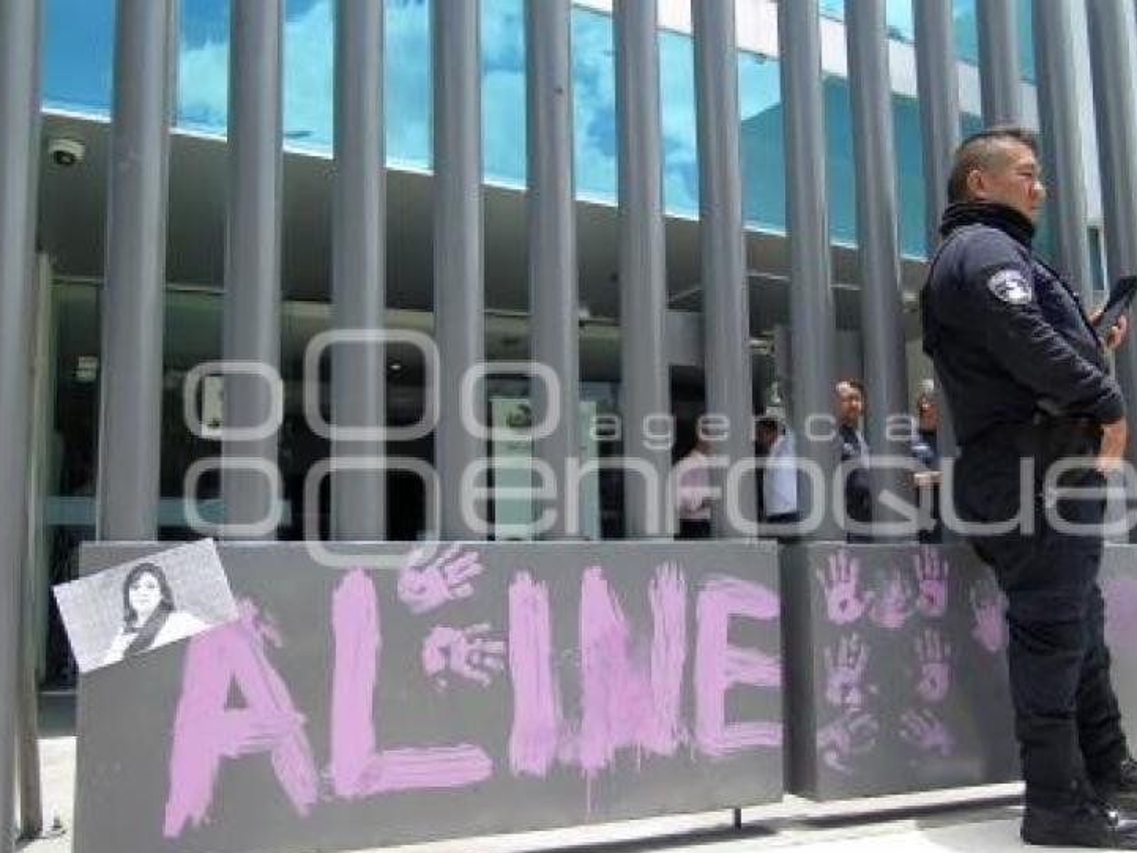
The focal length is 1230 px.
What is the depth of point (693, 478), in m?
3.961
